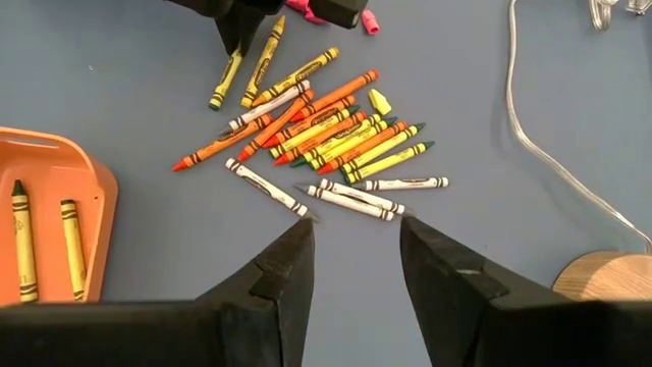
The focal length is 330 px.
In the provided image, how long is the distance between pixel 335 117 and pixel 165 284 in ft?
0.641

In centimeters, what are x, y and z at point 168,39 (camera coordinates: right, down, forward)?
(-13.6, -12.2, 28.4)

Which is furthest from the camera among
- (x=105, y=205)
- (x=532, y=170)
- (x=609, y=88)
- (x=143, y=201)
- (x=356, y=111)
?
(x=609, y=88)

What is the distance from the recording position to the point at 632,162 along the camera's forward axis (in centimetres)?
34.4

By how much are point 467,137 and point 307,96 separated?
15.7cm

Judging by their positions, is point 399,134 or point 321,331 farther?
point 399,134

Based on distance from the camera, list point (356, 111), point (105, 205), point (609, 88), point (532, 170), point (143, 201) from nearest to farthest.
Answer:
point (105, 205) → point (143, 201) → point (356, 111) → point (532, 170) → point (609, 88)

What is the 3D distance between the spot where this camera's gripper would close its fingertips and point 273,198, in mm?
179

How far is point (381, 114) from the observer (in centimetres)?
30.5

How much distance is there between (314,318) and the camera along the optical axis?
276 millimetres

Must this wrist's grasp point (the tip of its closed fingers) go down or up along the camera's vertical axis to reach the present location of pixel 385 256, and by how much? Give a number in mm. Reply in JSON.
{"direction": "down", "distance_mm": 47}

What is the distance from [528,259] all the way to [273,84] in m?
0.286

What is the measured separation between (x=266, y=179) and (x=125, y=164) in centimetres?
11.3

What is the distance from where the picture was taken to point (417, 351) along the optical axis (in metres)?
0.285

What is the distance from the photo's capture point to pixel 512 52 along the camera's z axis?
334 millimetres

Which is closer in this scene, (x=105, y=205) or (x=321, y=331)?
(x=105, y=205)

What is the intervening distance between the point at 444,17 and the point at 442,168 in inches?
6.00

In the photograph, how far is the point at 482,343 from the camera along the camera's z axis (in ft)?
0.196

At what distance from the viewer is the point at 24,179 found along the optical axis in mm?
250

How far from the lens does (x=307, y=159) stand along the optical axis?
0.934 feet

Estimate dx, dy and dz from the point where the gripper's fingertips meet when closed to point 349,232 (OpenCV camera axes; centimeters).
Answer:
(0.9, 2.6, 18.0)

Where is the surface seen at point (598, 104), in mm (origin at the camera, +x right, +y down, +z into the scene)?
(285, -81, 346)

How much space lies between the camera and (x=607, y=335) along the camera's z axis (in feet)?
0.118

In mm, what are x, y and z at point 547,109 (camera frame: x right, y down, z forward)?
(224, -73, 335)

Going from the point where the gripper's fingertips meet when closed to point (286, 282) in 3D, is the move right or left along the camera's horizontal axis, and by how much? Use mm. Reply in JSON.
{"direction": "left", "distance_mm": 19}

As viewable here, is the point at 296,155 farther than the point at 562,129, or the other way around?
the point at 562,129

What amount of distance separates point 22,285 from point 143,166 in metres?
0.116
